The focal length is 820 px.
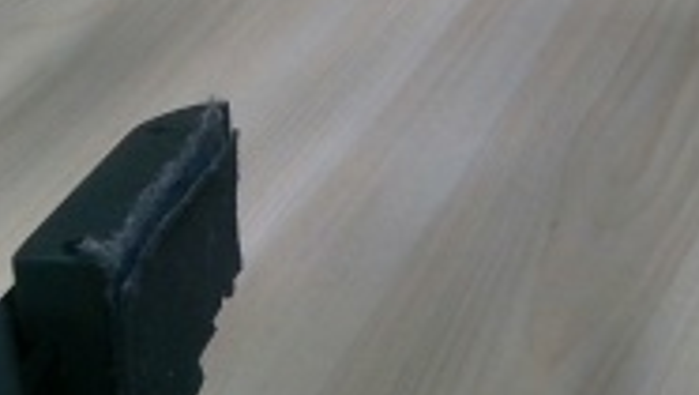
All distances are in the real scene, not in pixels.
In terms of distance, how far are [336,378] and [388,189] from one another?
0.049 meters

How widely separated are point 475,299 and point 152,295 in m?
0.116

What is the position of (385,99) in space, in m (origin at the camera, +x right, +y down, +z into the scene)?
(0.010, -0.027, 0.220)

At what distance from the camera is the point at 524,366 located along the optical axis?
17.2cm

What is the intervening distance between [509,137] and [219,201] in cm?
12.8

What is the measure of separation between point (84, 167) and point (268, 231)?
0.180ft

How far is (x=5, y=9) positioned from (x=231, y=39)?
76 mm

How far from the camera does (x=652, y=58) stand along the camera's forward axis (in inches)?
8.58

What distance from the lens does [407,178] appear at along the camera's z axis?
0.669 feet

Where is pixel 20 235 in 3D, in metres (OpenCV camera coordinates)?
(-0.079, 0.008, 0.208)

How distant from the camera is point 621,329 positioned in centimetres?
17.4

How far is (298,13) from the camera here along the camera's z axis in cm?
24.5

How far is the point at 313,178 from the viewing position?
0.207 metres

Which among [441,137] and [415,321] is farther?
[441,137]

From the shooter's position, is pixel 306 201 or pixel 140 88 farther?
pixel 140 88

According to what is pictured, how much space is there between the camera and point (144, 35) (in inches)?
9.69

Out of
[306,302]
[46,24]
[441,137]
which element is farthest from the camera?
[46,24]

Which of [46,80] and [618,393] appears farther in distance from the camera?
[46,80]

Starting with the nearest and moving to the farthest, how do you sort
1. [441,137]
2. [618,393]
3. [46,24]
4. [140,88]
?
[618,393]
[441,137]
[140,88]
[46,24]

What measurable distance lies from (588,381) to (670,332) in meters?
0.022

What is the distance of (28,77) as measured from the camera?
0.241m

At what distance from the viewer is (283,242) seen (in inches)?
7.77

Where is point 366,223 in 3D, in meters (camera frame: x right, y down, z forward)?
(0.004, 0.006, 0.197)
